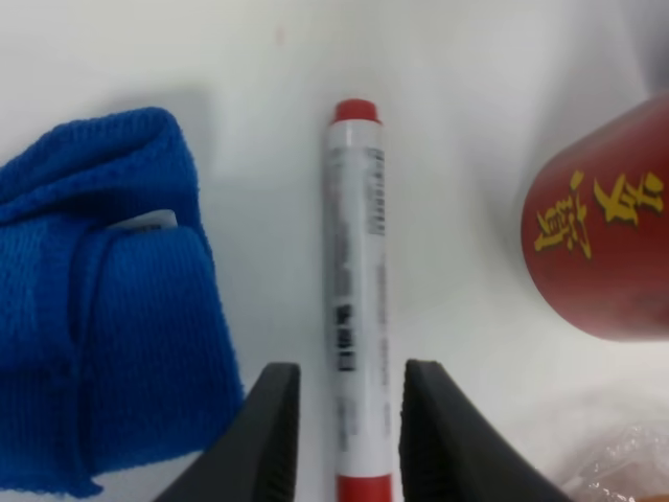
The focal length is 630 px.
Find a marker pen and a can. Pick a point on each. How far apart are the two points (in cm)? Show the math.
Marker pen: pixel (355, 252), depth ≈ 17.8 cm
Can: pixel (606, 252), depth ≈ 15.4 cm
Offset in the image plane ≈ 6.0 cm
Depth offset = 17.8 - 15.4 = 2.4 cm
Straight-line distance = √(offset in the image plane² + depth offset²) = √(6.0² + 2.4²) = 6.5 cm
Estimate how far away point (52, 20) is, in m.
0.175
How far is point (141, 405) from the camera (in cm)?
12.0
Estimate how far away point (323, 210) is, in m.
0.185
